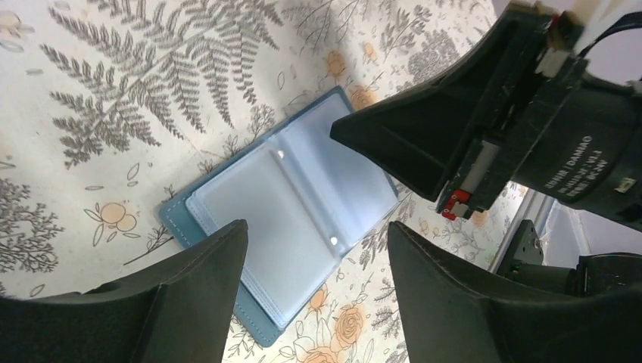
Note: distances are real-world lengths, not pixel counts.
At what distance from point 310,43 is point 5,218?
0.654 feet

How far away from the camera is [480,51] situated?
0.14 metres

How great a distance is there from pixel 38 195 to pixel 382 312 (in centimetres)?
23.1

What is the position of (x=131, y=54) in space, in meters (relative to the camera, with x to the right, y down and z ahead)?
(-0.097, -0.066, 0.164)

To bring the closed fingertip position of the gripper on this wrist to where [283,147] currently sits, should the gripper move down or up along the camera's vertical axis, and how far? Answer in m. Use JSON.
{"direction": "up", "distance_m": 0.043}

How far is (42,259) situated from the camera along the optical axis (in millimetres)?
136

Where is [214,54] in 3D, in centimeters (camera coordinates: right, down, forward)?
(-6.4, -7.8, 19.2)

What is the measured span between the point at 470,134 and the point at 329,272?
125 mm

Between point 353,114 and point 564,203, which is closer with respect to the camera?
point 564,203

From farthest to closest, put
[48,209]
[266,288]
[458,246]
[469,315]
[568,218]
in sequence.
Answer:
[568,218], [458,246], [266,288], [48,209], [469,315]

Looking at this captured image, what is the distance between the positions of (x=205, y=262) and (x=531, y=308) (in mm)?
82

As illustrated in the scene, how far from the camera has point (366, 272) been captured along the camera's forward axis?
0.25m

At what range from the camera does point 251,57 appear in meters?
0.21

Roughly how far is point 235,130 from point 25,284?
0.391ft

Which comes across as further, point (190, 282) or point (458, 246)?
point (458, 246)

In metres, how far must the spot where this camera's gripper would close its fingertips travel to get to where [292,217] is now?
0.06

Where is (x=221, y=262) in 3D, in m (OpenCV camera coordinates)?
(-0.035, 0.027, 0.112)

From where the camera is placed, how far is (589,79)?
14.3cm

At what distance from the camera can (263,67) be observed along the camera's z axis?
0.21 meters

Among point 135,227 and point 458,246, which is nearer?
point 135,227

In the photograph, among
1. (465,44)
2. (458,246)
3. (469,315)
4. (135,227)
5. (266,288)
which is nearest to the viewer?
(469,315)

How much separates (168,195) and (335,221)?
10.9 centimetres

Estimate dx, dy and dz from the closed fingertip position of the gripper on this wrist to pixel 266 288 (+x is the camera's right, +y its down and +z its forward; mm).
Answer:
(-31, 42, 42)

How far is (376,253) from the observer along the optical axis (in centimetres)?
26.2

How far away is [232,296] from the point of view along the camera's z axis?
0.12 meters

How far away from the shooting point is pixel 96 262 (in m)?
0.15

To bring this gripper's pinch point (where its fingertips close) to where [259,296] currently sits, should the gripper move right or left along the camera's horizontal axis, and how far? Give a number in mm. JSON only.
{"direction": "left", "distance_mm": 35}
